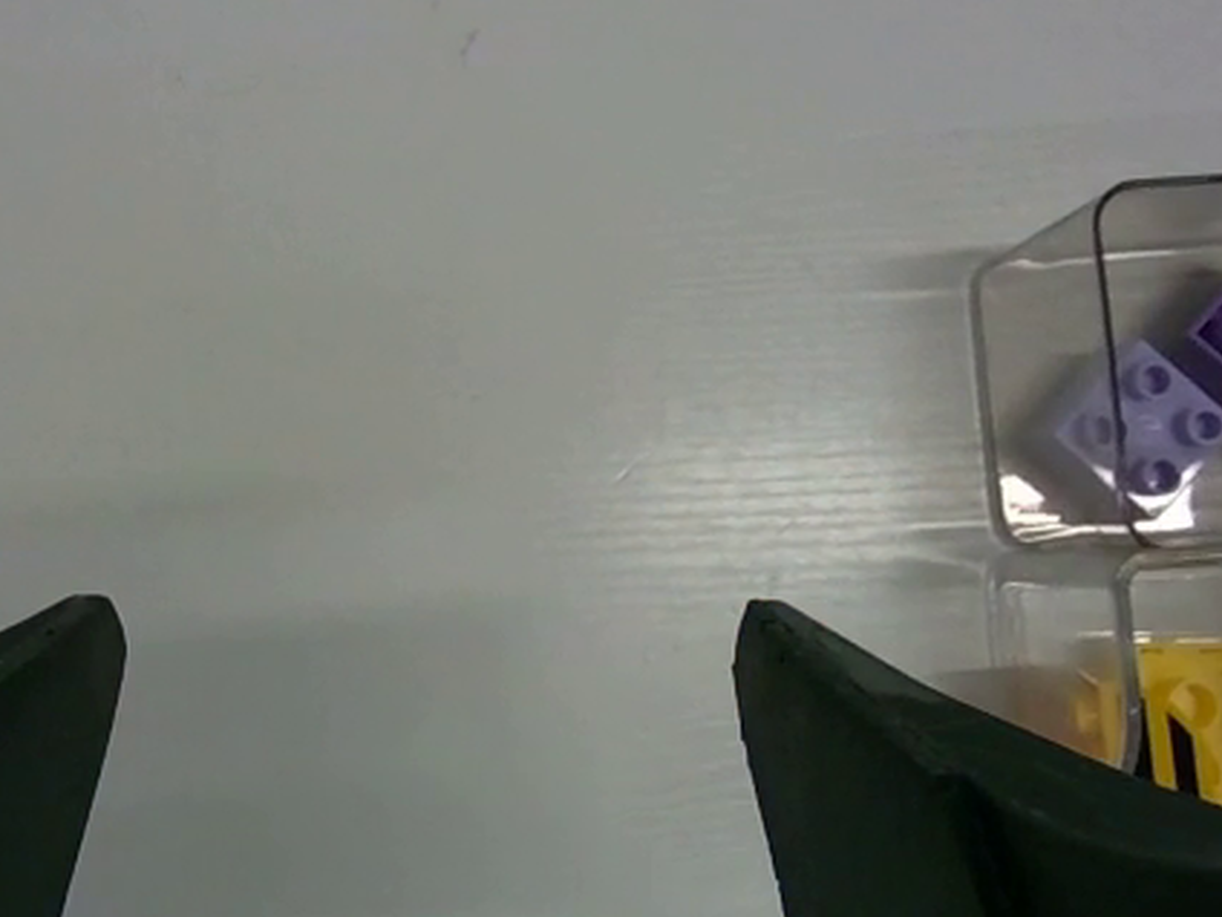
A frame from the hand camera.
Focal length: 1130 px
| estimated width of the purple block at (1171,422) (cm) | 3 |
